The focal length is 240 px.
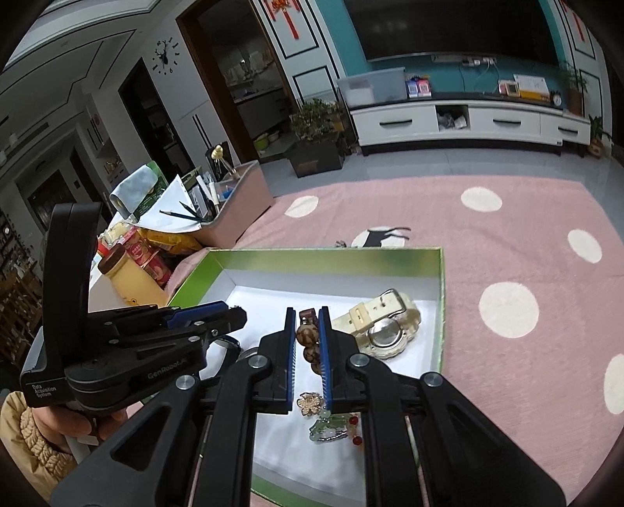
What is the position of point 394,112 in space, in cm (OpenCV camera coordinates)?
(58.0, -95.1, 134.1)

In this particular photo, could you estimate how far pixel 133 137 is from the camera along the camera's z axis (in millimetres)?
2587

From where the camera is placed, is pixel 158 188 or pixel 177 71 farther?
pixel 177 71

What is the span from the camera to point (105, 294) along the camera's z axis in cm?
32.0

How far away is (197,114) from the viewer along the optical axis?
219.4 centimetres

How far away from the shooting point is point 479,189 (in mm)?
318

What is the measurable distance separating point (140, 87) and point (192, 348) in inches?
170.51

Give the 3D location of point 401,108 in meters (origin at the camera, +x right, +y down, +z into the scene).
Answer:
(0.616, -0.967, 1.304)

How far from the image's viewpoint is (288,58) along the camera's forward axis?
1512 mm

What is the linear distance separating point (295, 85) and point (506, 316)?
2159mm

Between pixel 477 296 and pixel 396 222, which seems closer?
pixel 477 296

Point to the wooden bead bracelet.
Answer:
(306, 343)

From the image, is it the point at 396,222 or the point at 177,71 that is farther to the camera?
the point at 177,71

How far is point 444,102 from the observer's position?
1.155 m

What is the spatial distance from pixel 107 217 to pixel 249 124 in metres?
3.398

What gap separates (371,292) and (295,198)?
1.002ft

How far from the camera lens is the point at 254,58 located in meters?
2.899

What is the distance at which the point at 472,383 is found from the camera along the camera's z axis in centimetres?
14.4
